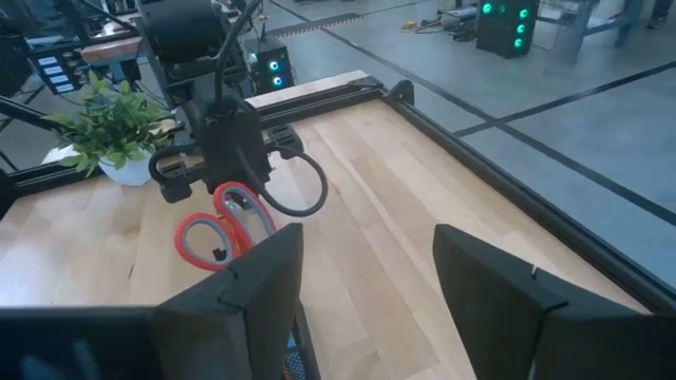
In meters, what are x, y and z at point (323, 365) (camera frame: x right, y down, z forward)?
(-0.013, 0.155, 0.301)

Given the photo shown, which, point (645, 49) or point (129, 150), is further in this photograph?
point (645, 49)

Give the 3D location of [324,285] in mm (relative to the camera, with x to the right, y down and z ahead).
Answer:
(-15, 103, 369)

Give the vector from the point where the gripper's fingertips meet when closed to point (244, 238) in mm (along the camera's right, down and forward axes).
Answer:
(-84, 20, 161)

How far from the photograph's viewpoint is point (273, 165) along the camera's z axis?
1.880 feet

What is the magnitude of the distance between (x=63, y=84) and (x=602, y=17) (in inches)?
148.78

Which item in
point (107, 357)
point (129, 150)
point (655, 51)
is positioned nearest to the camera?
point (107, 357)

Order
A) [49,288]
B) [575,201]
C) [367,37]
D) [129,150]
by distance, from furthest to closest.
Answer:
1. [367,37]
2. [575,201]
3. [129,150]
4. [49,288]

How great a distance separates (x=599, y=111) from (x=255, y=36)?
2580 mm

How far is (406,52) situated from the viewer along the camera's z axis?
10.935 ft

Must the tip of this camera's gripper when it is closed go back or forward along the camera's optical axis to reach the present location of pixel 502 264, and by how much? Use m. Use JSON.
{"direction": "back", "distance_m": 0.034}

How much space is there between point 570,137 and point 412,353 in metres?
2.02

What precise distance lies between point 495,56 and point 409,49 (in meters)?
0.82

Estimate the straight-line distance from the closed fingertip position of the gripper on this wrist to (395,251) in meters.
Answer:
0.29

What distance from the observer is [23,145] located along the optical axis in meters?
2.54

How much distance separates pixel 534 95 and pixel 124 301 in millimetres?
2594

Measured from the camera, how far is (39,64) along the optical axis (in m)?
1.62

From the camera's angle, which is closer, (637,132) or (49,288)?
(49,288)

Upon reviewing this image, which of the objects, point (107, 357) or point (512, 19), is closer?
point (107, 357)

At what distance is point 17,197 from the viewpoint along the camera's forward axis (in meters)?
0.60

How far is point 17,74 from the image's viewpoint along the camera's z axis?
3.35m

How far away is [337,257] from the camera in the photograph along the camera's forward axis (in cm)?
39.7

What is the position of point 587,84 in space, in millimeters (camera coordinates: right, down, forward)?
(1700, -706, 2335)

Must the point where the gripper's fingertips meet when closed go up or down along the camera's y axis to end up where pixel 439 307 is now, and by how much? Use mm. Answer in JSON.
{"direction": "down", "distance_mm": 95}

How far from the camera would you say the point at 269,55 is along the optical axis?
2.54 m

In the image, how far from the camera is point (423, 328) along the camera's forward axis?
1.034ft

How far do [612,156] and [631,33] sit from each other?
2.04m
